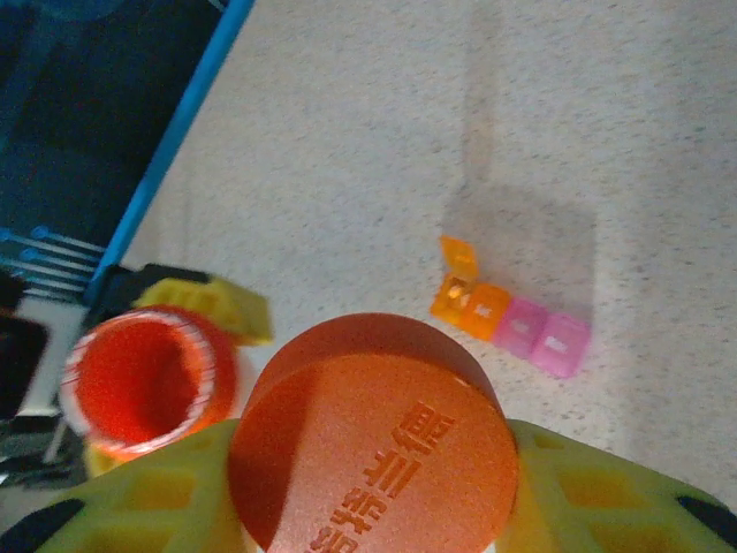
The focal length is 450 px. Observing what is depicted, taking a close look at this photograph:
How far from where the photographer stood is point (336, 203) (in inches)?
18.54

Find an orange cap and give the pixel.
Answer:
(374, 438)

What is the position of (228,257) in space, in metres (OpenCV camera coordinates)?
(-0.171, -0.029, 0.543)

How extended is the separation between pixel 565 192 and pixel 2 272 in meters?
0.35

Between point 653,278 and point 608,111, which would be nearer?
point 653,278

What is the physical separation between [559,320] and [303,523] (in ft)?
0.88

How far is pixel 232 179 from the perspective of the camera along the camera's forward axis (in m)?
0.58

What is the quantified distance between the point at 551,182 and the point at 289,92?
353mm

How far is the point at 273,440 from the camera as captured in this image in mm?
75

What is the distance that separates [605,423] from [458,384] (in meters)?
0.28

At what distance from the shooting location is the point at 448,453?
75mm

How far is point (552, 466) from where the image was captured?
7.1cm

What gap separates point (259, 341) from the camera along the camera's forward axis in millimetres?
193

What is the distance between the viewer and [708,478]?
26.2 centimetres

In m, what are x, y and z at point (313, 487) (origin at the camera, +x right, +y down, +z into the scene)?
(-0.010, 0.035, 0.077)

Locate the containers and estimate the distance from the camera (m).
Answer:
(513, 319), 0.319 m

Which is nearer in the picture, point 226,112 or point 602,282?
point 602,282

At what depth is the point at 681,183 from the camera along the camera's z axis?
0.31m
